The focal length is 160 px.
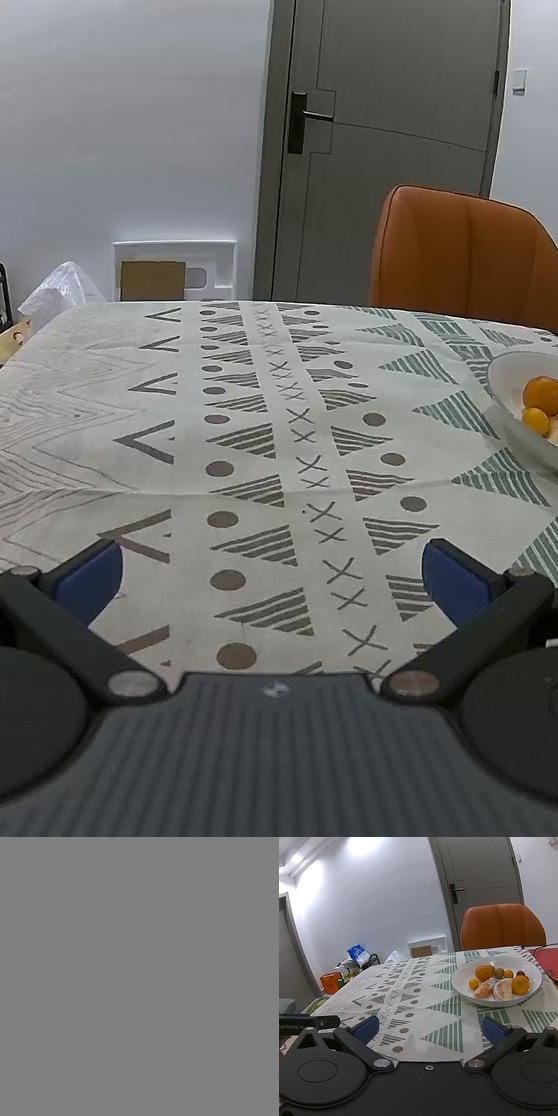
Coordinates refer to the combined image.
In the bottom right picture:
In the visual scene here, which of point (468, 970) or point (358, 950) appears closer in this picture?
point (468, 970)

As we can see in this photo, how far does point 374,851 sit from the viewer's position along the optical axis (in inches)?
58.32

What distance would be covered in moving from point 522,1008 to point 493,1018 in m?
0.06

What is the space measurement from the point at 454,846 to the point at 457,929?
3.209 feet

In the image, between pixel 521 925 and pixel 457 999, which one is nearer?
pixel 457 999

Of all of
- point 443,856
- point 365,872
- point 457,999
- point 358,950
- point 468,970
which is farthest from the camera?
point 358,950

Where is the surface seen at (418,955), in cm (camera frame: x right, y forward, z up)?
(0.0, 190.0, 25.4)

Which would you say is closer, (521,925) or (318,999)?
(521,925)

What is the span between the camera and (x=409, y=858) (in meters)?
1.45

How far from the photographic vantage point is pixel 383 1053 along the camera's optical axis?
250 millimetres

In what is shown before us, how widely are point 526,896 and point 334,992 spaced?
118.51 inches

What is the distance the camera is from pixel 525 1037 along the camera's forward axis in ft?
0.23

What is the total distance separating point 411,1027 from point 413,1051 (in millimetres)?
62

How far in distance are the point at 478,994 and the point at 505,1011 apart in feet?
0.22

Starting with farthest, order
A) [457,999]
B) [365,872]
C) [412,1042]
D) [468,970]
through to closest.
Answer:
[365,872] > [468,970] > [457,999] > [412,1042]

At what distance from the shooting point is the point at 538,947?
44.8 cm

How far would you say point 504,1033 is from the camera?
0.09 m

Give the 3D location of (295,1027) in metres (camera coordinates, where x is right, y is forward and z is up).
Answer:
(-0.144, 0.139, -0.058)

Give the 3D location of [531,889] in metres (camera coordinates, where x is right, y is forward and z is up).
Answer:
(1.048, 1.061, 0.841)

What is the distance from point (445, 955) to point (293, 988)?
268.0cm

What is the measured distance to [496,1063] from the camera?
0.168ft

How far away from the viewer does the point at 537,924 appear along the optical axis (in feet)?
2.08

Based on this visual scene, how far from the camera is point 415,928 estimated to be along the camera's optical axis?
1820mm
